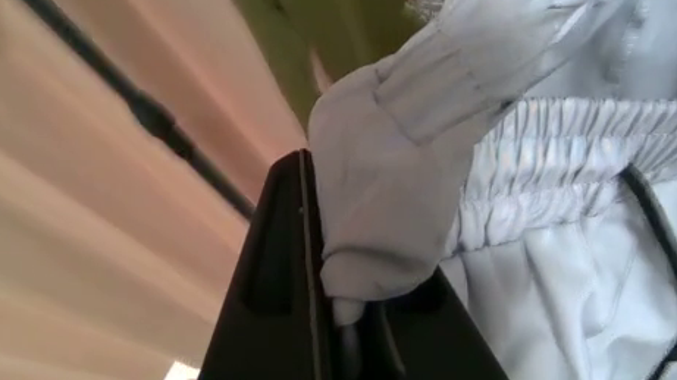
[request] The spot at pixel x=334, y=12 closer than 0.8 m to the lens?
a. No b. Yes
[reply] b
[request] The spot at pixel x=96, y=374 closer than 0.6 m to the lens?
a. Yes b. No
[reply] b
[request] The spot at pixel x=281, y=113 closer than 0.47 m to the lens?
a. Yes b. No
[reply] b
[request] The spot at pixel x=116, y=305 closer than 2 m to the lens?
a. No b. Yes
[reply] b
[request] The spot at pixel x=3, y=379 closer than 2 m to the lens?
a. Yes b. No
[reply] a
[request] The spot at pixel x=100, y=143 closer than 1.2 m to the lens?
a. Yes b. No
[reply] a
